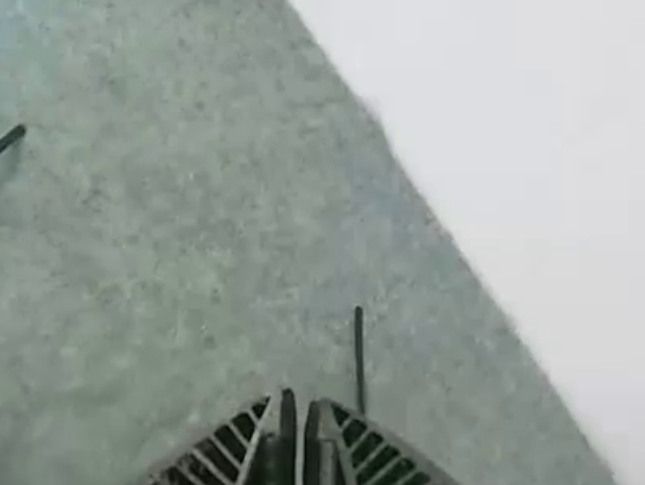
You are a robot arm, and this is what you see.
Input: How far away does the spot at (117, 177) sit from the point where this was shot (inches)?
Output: 17.2
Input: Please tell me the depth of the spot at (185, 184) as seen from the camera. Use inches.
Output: 18.0
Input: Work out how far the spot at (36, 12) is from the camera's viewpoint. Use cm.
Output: 47.7
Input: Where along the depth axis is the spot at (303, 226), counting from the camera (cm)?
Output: 48.7
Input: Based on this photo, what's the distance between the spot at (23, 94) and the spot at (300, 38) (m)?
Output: 0.235
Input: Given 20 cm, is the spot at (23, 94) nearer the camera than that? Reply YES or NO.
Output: NO.
